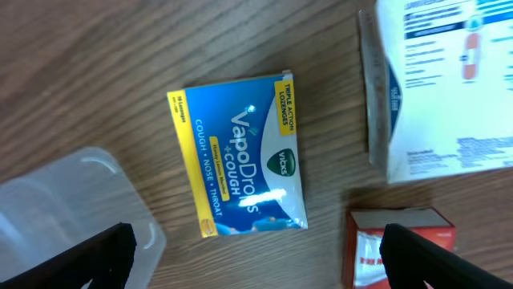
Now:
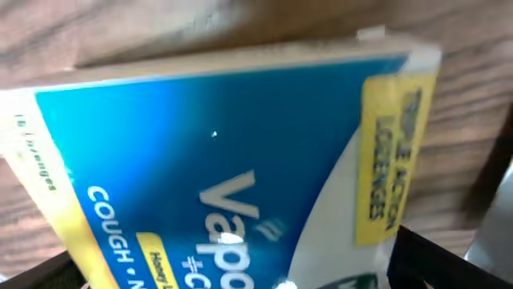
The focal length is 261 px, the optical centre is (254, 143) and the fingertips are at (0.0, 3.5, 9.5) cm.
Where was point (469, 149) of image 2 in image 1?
[354, 110]
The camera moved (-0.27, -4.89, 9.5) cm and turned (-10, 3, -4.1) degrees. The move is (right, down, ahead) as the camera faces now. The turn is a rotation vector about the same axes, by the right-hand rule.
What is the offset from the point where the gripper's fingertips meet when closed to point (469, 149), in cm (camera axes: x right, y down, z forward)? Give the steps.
In image 1: (354, 110)
Lens distortion: small
With the camera's turn undone = (354, 110) rotated by (10, -3, 4.1) degrees = (346, 70)
Shift in x = 346 - 469 = -123 px
Pixels from centre = 346 - 254 = 92 px
Depth = (focal length × move right - pixels from centre × move ahead) / shift = (261 × (-0.27) - 92 × 9.5) / (-123) = (-70.47 - 874) / (-123) = -944.47 / (-123) = 7.7 cm
Right of the camera = (x - centre x) × depth / focal length = (469 - 254) × 7.7 / 261 = 6.3 cm
Down from the camera = (y - centre y) × depth / focal length = (149 - 143) × 7.7 / 261 = 0.2 cm
From the fingertips = (right, down, depth) - fingertips = (6.3, 0.2, 7.7) - (0.0, 3.5, 9.5) = (6.3, -3.3, -1.8) cm
Between the fingers? no
